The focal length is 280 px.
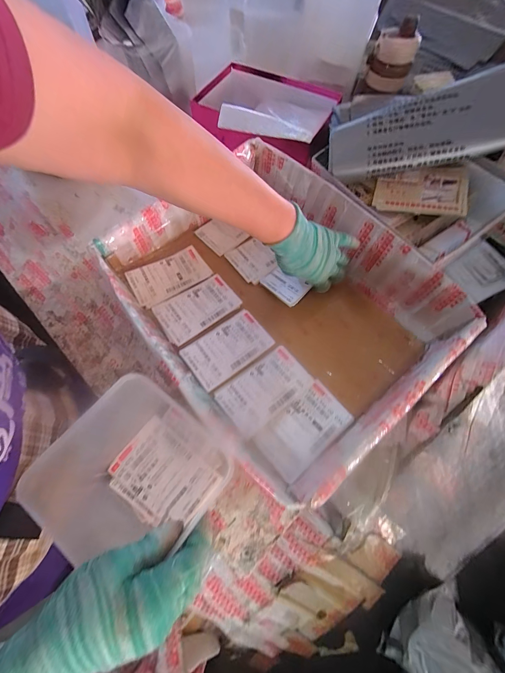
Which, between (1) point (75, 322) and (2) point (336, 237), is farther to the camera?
(1) point (75, 322)

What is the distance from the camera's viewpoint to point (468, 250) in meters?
0.519

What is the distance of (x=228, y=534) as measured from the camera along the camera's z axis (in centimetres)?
37.7

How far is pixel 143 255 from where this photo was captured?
0.510 metres

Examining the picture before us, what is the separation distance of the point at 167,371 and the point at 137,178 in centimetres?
22.7

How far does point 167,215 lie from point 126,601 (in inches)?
19.14

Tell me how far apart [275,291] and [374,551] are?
430 millimetres

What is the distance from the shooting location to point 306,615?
442mm

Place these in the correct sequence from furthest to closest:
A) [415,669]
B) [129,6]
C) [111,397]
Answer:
[129,6]
[415,669]
[111,397]

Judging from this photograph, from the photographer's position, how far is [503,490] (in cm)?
41.6

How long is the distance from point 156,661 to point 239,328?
1.599 feet

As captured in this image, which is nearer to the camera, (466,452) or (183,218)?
(466,452)

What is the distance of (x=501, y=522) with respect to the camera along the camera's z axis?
421 millimetres

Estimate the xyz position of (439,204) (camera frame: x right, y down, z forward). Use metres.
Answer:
(0.316, -0.224, 0.473)

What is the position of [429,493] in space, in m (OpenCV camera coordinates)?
(0.261, 0.231, 0.412)

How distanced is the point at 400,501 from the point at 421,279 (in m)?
0.328

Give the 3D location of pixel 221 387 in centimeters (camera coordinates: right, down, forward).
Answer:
(-4.7, 7.6, 41.9)

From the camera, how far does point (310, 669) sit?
1.644 ft

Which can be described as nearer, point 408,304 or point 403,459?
point 403,459

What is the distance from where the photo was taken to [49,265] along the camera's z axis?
0.540 m

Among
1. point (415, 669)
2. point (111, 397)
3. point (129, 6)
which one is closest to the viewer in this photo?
point (111, 397)

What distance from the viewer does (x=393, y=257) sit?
43.4 centimetres

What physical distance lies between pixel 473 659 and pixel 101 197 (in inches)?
38.60
